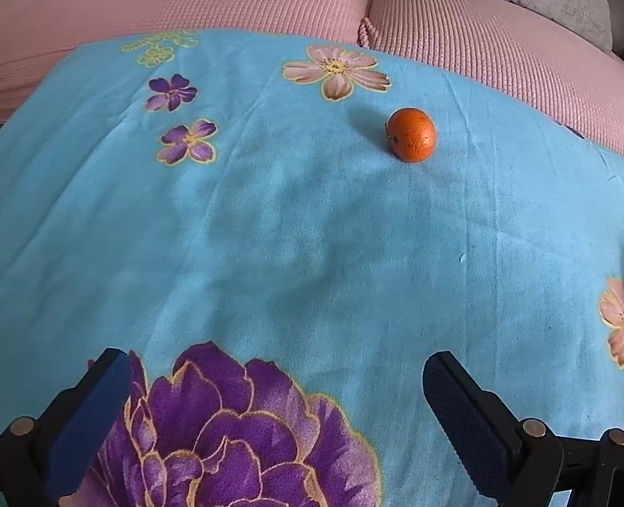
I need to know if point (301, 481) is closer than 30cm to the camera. yes
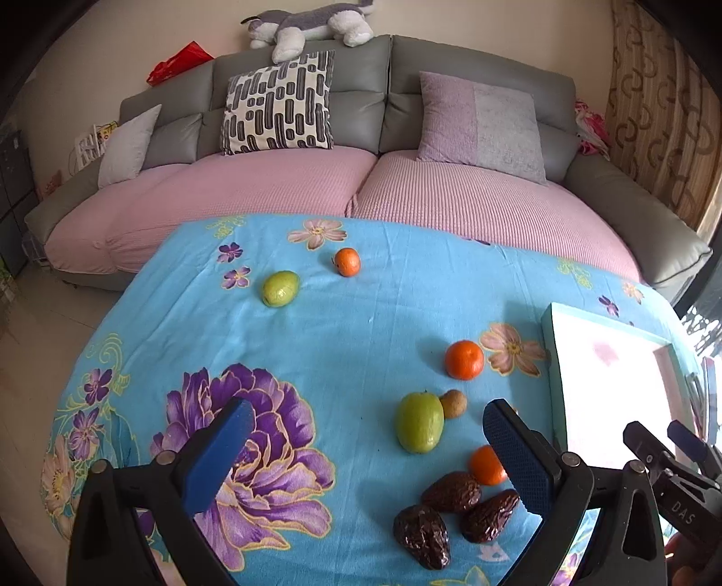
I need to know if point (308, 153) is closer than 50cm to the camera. no
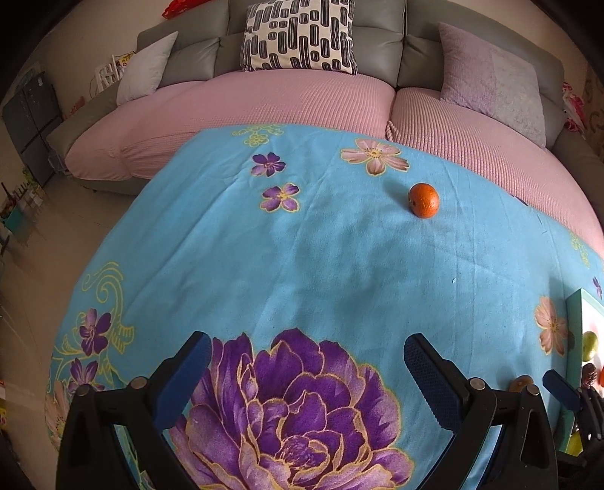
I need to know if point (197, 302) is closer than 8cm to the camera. no
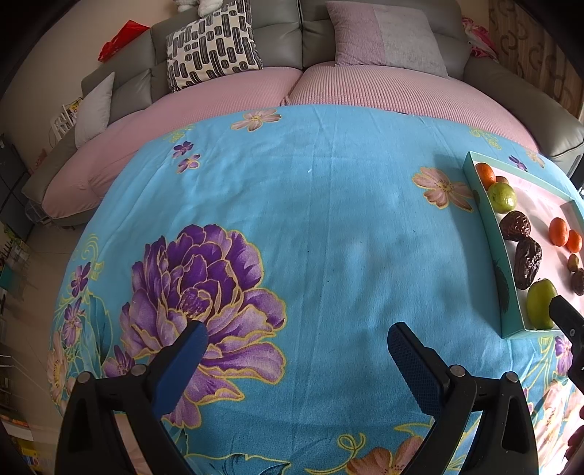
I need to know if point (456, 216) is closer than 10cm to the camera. no
